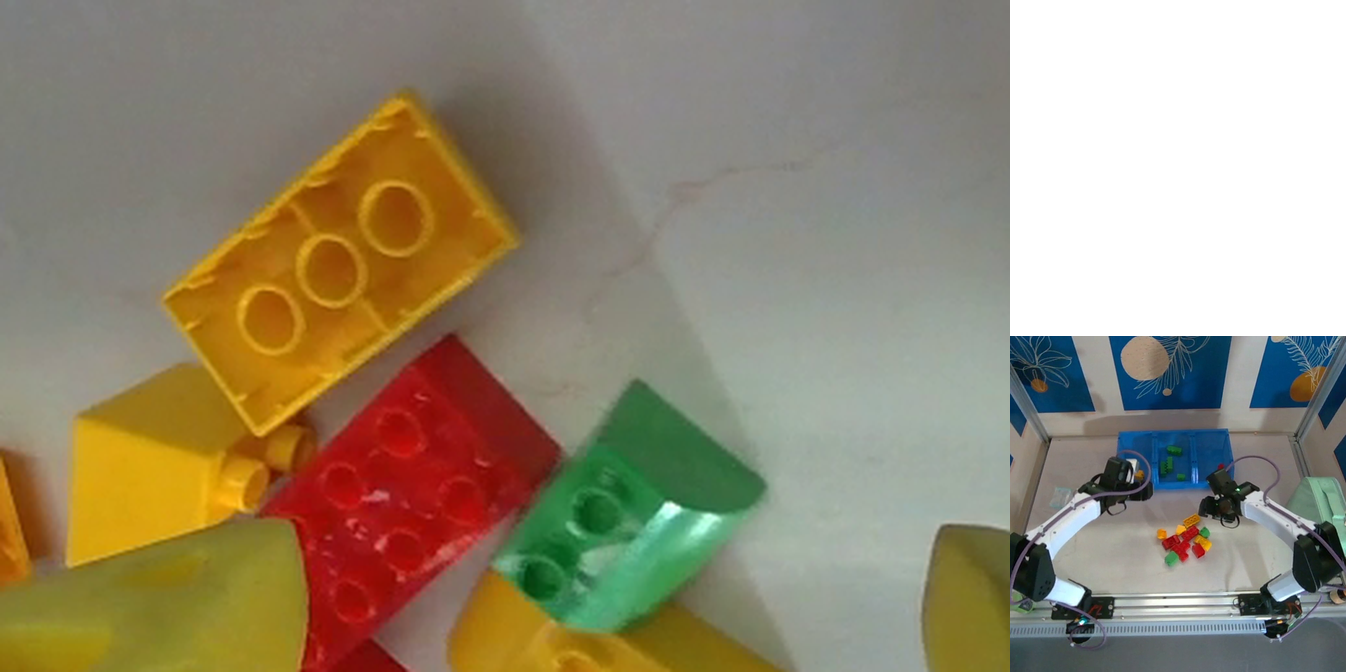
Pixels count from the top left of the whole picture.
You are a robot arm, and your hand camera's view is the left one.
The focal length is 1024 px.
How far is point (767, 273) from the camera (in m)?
0.177
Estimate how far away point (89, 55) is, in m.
0.205
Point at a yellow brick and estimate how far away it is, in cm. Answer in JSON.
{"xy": [336, 266], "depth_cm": 17.5}
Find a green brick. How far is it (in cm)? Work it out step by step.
Location: (621, 527)
Opposite edges: (550, 619), (705, 430)
Span in the image = sqrt((705 - 550)**2 + (619 - 430)**2) = 244 px
Real span ~ 4.1 cm
Distance from the camera = focal length * real span / span in the image = 1024 * 4.1 / 244 = 17.2 cm
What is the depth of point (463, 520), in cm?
17.5
